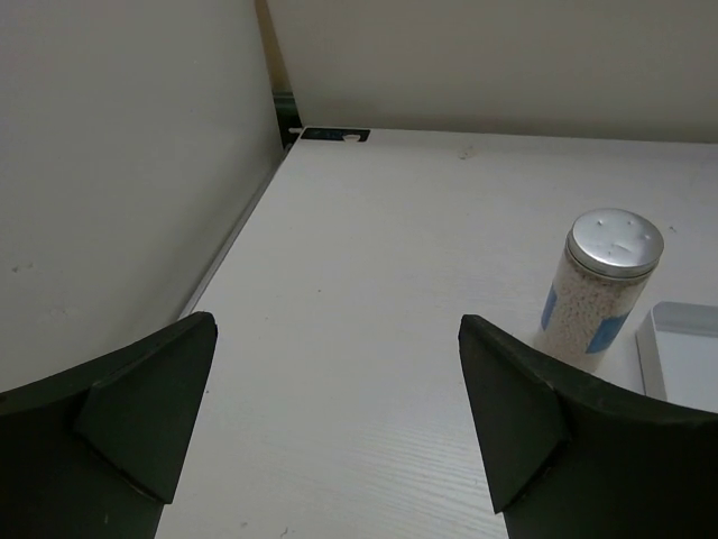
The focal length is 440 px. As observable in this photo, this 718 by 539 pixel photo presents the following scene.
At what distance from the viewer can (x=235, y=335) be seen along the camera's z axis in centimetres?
47.3

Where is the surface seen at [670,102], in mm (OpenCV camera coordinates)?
(405, -216, 552)

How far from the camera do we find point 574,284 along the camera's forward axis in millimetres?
313

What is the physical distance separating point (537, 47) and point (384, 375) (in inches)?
17.83

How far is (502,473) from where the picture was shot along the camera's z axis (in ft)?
0.347

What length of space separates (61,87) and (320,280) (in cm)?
30.1

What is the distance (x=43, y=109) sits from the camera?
1.171ft

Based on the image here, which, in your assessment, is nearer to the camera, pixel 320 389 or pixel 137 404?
pixel 137 404

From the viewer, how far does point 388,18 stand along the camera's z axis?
580mm

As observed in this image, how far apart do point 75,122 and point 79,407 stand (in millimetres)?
397

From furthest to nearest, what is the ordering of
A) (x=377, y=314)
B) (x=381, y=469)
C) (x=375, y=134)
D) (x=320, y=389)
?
(x=375, y=134) > (x=377, y=314) > (x=320, y=389) > (x=381, y=469)

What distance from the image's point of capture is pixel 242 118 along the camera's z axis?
62.9 cm

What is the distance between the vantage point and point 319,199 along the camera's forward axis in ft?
1.970

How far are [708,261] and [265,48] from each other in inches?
24.99

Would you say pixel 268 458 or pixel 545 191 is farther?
pixel 545 191

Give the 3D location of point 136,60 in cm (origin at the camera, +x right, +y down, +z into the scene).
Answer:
(-21.5, -21.4, 43.7)

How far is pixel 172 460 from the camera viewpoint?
0.384 feet

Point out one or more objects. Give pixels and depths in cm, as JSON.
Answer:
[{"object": "tray", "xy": [683, 344], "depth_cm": 39.1}]
